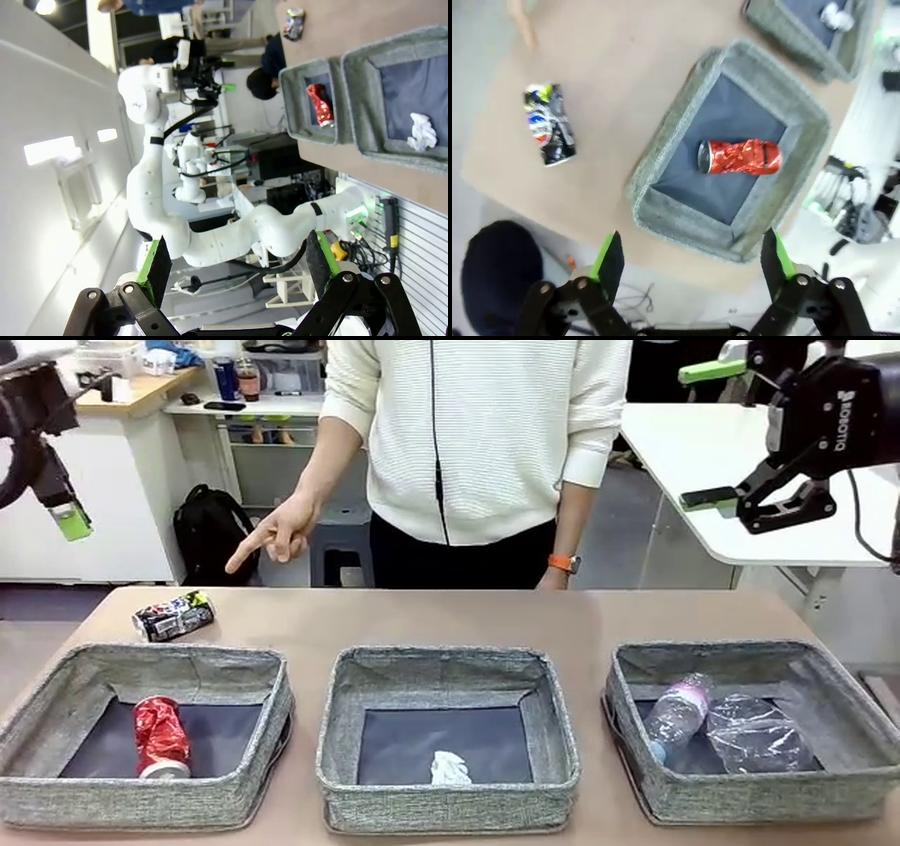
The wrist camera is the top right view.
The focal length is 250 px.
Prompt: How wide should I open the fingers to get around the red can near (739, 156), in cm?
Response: 4.4 cm

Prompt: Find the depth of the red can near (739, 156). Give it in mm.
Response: 366 mm

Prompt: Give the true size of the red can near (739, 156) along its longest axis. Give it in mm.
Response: 132 mm

